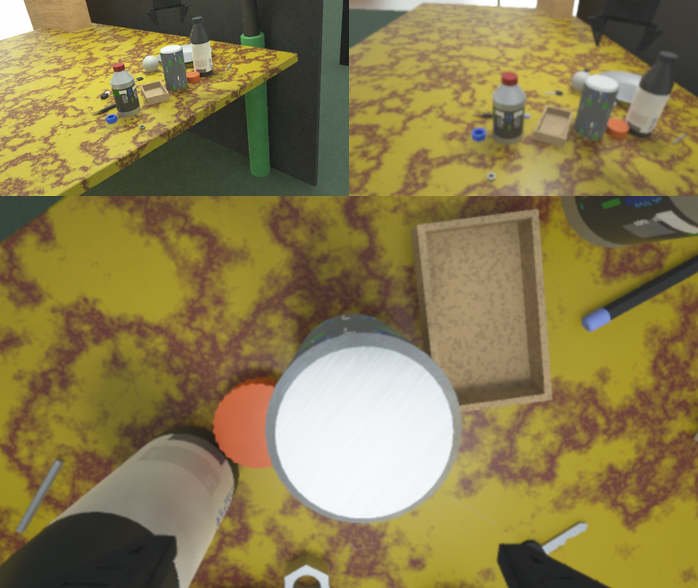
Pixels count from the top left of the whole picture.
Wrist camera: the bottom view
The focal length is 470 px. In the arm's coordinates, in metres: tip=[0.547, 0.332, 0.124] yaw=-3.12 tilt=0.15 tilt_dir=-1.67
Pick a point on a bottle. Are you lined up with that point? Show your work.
Bottle: pixel (129, 509)
Where the gripper would land: (338, 442)
Offset right in the picture ≈ -0.077 m
Offset up in the picture ≈ -0.034 m
Picture right, in the arm's axes = (cos(yaw), sin(yaw)) = (cos(-3.12), sin(-3.12)) = (-1.000, -0.022)
Picture up, in the arm's axes = (-sin(yaw), cos(yaw)) = (0.022, -1.000)
Move = offset right × picture right + offset up × picture up = -0.077 × (-1.000, -0.022) + (-0.034) × (0.022, -1.000) = (0.076, 0.036) m
Goal = tip + move = (0.547, 0.332) + (0.076, 0.036) = (0.623, 0.368) m
Length of the move = √(0.076² + 0.036²) = 0.084 m
Lined up (within 0.02 m)? 0.084 ≥ 0.02, so no
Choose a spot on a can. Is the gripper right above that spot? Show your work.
Can: pixel (362, 421)
Where the gripper would land: (338, 442)
Offset right in the picture ≈ 0.008 m
Offset up in the picture ≈ 0.007 m
Picture right, in the arm's axes = (cos(yaw), sin(yaw)) = (cos(-3.12), sin(-3.12)) = (-1.000, -0.022)
Picture up, in the arm's axes = (-sin(yaw), cos(yaw)) = (0.022, -1.000)
Move = offset right × picture right + offset up × picture up = 0.008 × (-1.000, -0.022) + 0.007 × (0.022, -1.000) = (-0.008, -0.007) m
Goal = tip + move = (0.547, 0.332) + (-0.008, -0.007) = (0.539, 0.325) m
Length of the move = √((-0.008)² + (-0.007)²) = 0.011 m
Lined up (within 0.02 m)? 0.011 < 0.02, so yes
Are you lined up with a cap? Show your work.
Cap: pixel (244, 423)
Where the gripper would land: (338, 442)
Offset right in the picture ≈ -0.050 m
Offset up in the picture ≈ -0.025 m, ignoring height (the point only appears above the landing spot because of the viewpoint)
Picture right, in the arm's axes = (cos(yaw), sin(yaw)) = (cos(-3.12), sin(-3.12)) = (-1.000, -0.022)
Picture up, in the arm's axes = (-sin(yaw), cos(yaw)) = (0.022, -1.000)
Move = offset right × picture right + offset up × picture up = -0.050 × (-1.000, -0.022) + (-0.025) × (0.022, -1.000) = (0.049, 0.026) m
Goal = tip + move = (0.547, 0.332) + (0.049, 0.026) = (0.596, 0.358) m
Length of the move = √(0.049² + 0.026²) = 0.055 m
Lined up (within 0.02 m)? 0.055 ≥ 0.02, so no
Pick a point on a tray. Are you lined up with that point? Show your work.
Tray: pixel (485, 308)
Where the gripper would land: (338, 442)
Offset right in the picture ≈ 0.084 m
Offset up in the picture ≈ 0.041 m
Picture right, in the arm's axes = (cos(yaw), sin(yaw)) = (cos(-3.12), sin(-3.12)) = (-1.000, -0.022)
Picture up, in the arm's axes = (-sin(yaw), cos(yaw)) = (0.022, -1.000)
Move = offset right × picture right + offset up × picture up = 0.084 × (-1.000, -0.022) + 0.041 × (0.022, -1.000) = (-0.083, -0.043) m
Goal = tip + move = (0.547, 0.332) + (-0.083, -0.043) = (0.464, 0.289) m
Length of the move = √((-0.083)² + (-0.043)²) = 0.093 m
Lined up (within 0.02 m)? 0.093 ≥ 0.02, so no
